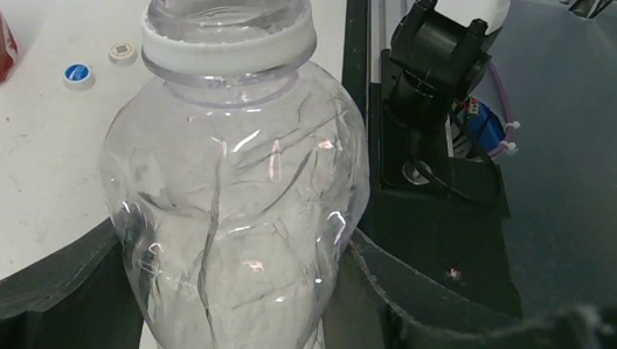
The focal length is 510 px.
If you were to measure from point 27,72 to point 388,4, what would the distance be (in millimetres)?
463

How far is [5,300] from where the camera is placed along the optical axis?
2.86 inches

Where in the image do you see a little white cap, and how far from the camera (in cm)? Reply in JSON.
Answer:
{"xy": [123, 51], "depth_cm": 55.1}

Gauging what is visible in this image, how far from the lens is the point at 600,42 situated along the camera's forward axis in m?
0.708

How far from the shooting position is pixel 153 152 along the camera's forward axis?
0.307ft

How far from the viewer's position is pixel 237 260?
97 millimetres

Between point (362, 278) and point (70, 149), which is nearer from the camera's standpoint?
point (362, 278)

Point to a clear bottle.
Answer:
(233, 196)

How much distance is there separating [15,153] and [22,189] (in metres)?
0.044

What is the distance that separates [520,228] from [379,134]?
162 mm

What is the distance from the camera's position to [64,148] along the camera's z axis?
472mm

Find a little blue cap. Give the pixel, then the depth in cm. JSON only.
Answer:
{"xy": [77, 75], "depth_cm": 51.2}

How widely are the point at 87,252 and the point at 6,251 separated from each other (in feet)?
1.239

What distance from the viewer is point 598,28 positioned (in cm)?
72.6

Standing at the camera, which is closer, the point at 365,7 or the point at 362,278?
the point at 362,278

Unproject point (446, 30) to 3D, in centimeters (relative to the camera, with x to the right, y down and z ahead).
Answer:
(11.5, -12.1, 43.5)

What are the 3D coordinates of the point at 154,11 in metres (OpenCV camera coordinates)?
(-0.025, -0.027, 0.079)

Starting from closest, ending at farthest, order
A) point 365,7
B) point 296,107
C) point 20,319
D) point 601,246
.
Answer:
point 20,319
point 296,107
point 601,246
point 365,7

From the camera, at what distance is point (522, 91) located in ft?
2.060

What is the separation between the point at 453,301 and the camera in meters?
0.085
